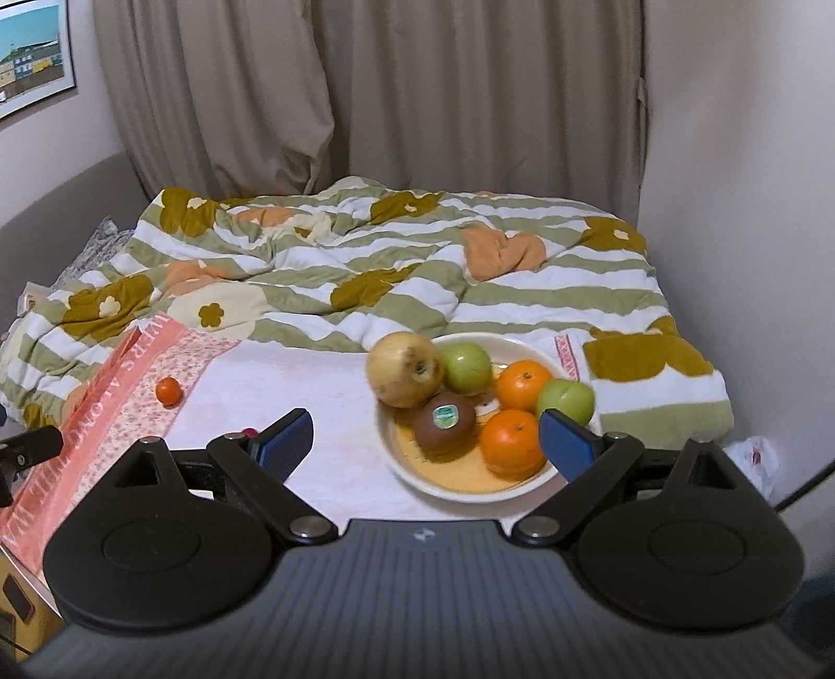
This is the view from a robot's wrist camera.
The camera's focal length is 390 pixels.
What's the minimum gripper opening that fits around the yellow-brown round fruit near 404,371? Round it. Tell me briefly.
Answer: Best guess: 0.07 meters.
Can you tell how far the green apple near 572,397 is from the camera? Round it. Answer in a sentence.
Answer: I'd say 0.30 meters.
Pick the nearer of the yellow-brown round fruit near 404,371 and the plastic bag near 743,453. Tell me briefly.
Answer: The yellow-brown round fruit.
